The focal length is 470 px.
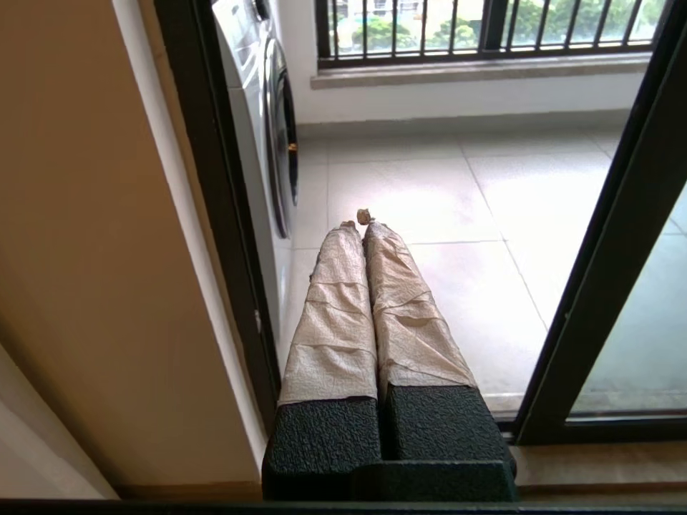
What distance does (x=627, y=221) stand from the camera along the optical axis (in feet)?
2.187

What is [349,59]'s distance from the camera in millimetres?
2196

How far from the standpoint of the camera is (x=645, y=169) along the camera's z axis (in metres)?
0.613

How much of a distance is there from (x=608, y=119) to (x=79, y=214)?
8.223 feet

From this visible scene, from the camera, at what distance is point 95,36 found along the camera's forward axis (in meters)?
0.379

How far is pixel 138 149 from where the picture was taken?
0.447 meters

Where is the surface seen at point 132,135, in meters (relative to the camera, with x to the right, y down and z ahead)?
(-0.205, -0.118, 0.438)

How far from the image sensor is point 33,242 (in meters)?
0.519

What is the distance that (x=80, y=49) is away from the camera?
38.5 centimetres

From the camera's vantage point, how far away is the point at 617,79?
7.220ft

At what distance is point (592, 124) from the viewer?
231.3 cm

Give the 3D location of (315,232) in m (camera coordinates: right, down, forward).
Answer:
(-0.105, -0.090, 1.695)

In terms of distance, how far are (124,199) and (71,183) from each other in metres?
0.054

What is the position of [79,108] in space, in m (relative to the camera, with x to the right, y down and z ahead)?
(-0.246, -0.139, 0.419)

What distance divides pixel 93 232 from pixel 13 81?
0.172 metres
